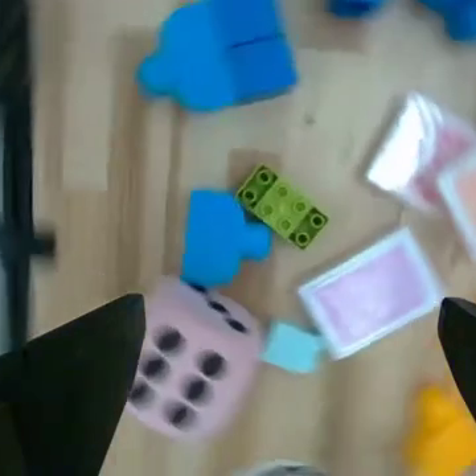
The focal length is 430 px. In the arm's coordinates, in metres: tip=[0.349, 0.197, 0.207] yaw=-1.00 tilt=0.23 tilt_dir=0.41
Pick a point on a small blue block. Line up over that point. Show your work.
Small blue block: pixel (221, 238)
Spot straight below the gripper: (259, 231)
Error right in the picture: about -0.026 m
Error up in the picture: about -0.003 m
Picture right, in the arm's axes = (cos(yaw), sin(yaw)) = (cos(-1.00), sin(-1.00)) = (0.540, -0.841)
Picture up, in the arm's axes = (-sin(yaw), cos(yaw)) = (0.841, 0.540)
Move = error right * picture right + error up * picture up = -0.026 * (0.540, -0.841) + (-0.003) * (0.841, 0.540) = (-0.017, 0.020) m
Goal = tip + move = (0.349, 0.197) + (-0.017, 0.020) = (0.332, 0.217) m
Distance to move = sqrt((-0.017)^2 + 0.020^2) = 0.026 m
Lined up already (within 0.02 m)? 0.026 >= 0.02, so no
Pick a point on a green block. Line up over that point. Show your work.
Green block: pixel (280, 209)
Spot straight below the gripper: (259, 231)
Error right in the picture: about 0.015 m
Error up in the picture: about 0.016 m
Picture right, in the arm's axes = (cos(yaw), sin(yaw)) = (cos(-1.00), sin(-1.00)) = (0.540, -0.841)
Picture up, in the arm's axes = (-sin(yaw), cos(yaw)) = (0.841, 0.540)
Move = error right * picture right + error up * picture up = 0.015 * (0.540, -0.841) + 0.016 * (0.841, 0.540) = (0.022, -0.004) m
Goal = tip + move = (0.349, 0.197) + (0.022, -0.004) = (0.371, 0.193) m
Distance to move = sqrt(0.022^2 + (-0.004)^2) = 0.022 m
Lined up already (within 0.02 m)? 0.022 >= 0.02, so no
